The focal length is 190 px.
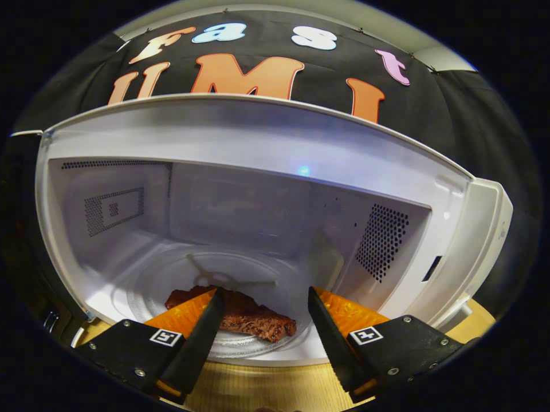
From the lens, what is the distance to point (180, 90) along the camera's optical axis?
40.8 cm

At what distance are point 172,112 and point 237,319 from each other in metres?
0.168

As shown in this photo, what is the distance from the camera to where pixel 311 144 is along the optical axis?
2.98 inches

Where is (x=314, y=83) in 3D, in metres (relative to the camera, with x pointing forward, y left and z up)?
(0.455, -0.134, 0.448)

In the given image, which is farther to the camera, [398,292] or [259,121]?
[398,292]

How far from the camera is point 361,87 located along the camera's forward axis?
1.521 ft

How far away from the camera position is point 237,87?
43.9 cm

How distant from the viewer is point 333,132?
2.94 inches

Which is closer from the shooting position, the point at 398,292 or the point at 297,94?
the point at 398,292

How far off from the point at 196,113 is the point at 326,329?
143mm

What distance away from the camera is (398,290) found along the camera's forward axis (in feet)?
0.307

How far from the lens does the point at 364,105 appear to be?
18.98 inches

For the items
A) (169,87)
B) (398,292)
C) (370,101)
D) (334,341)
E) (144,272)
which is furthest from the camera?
(370,101)

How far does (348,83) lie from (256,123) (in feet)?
2.121

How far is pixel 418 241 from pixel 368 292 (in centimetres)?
6.3

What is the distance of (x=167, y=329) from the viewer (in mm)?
59

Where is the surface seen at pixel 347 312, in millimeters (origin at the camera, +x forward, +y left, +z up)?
(86, -45, -71)

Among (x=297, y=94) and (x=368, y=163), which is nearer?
(x=368, y=163)

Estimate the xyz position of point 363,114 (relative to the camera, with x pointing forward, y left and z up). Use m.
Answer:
(0.490, -0.302, 0.350)

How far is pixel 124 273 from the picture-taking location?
0.162m

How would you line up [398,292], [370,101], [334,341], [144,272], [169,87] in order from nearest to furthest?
[334,341], [398,292], [144,272], [169,87], [370,101]

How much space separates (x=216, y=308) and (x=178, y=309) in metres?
0.028

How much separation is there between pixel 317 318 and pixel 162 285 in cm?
18.5
